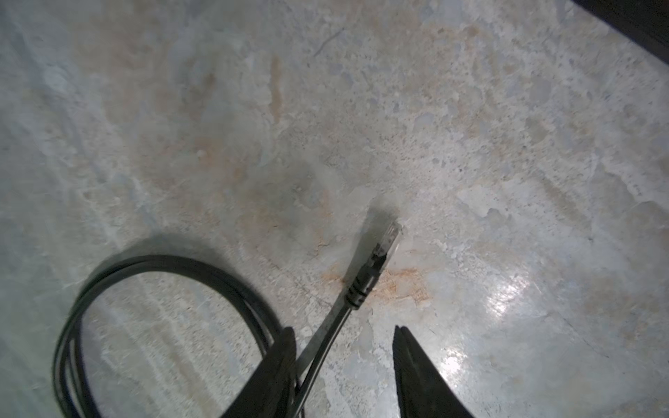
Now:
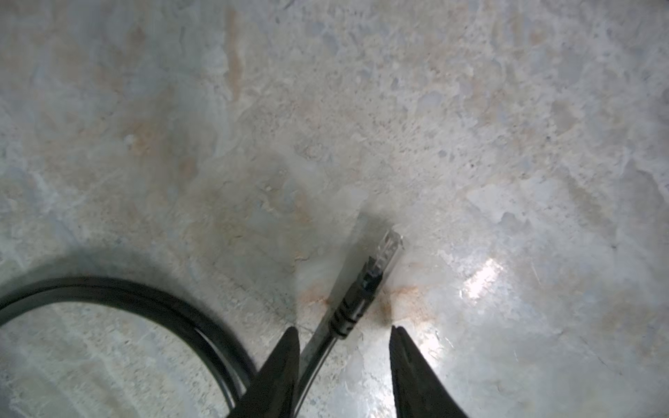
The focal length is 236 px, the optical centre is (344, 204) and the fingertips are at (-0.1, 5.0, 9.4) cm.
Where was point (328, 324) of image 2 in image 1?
[344, 299]
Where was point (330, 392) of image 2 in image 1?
[345, 358]
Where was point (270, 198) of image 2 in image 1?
[300, 196]
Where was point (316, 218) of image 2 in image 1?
[335, 212]
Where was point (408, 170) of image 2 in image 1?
[408, 174]
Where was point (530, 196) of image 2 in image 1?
[511, 195]
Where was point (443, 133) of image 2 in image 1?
[435, 145]
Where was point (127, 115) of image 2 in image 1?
[199, 136]
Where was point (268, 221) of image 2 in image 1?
[298, 214]
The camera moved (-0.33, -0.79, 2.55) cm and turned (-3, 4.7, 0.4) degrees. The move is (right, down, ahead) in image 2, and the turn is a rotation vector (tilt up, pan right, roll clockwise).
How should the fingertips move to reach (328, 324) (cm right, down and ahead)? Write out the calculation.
In image 1: (344, 299)
Lens distortion: small
With the camera's turn undone = (344, 299) rotated by (3, -4.7, -0.4) degrees = (325, 285)
Shift in y = 285 - 324 = -39 px
Pixels from centre = 285 - 204 = 81 px
Depth = (focal length * move down - pixels from centre * move ahead) / shift = (236 * (-0.79) - 81 * 2.55) / (-39) = (-186.44 - 206.55) / (-39) = -392.99 / (-39) = 10.1 cm
Right of the camera ≈ -0.7 cm
Down from the camera ≈ 4.8 cm
From the fingertips = (right, down, depth) - fingertips = (-0.7, 4.8, 10.1) - (-0.1, 5.0, 9.4) = (-0.6, -0.2, 0.7) cm
If I closed now, would that point be between the fingertips? maybe
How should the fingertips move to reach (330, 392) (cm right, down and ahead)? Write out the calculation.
In image 1: (345, 358)
Lens distortion: small
With the camera's turn undone = (345, 358) rotated by (3, -4.7, -0.4) degrees = (327, 341)
Shift in y = 341 - 392 = -51 px
Pixels from centre = 341 - 204 = 137 px
Depth = (focal length * move down - pixels from centre * move ahead) / shift = (236 * (-0.79) - 137 * 2.55) / (-51) = (-186.44 - 349.35) / (-51) = -535.79 / (-51) = 10.5 cm
Right of the camera ≈ -0.6 cm
Down from the camera ≈ 7.8 cm
From the fingertips = (right, down, depth) - fingertips = (-0.6, 7.8, 10.5) - (-0.1, 5.0, 9.4) = (-0.5, 2.8, 1.1) cm
If I closed now, would that point be between the fingertips? no
